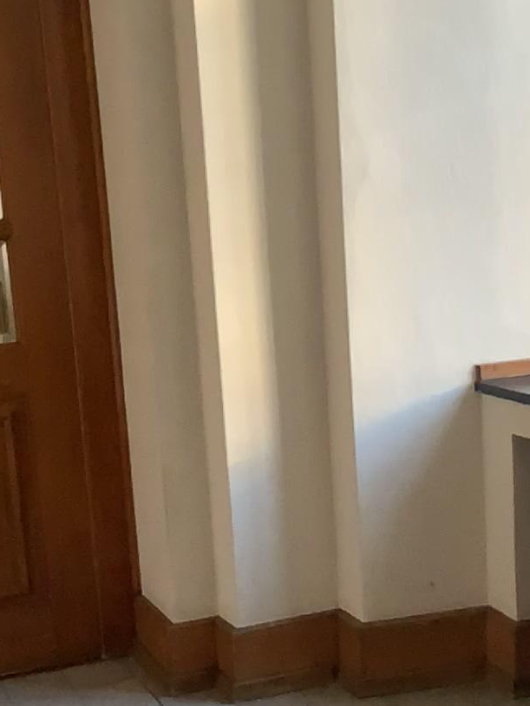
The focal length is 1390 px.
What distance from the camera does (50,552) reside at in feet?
14.5

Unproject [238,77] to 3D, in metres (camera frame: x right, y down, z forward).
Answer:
(-0.07, -0.76, 3.92)

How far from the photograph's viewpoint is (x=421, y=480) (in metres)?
4.03

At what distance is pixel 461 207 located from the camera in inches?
155

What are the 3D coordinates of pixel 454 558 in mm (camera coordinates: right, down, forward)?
(563, 612, 4106)

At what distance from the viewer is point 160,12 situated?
12.9 ft

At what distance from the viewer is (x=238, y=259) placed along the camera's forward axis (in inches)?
157

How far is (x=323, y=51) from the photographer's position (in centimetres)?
386

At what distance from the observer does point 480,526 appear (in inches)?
160

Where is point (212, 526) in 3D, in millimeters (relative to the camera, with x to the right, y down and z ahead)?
(-152, 511, 4070)

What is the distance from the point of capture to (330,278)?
3.91 metres

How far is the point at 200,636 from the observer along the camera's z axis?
4124mm
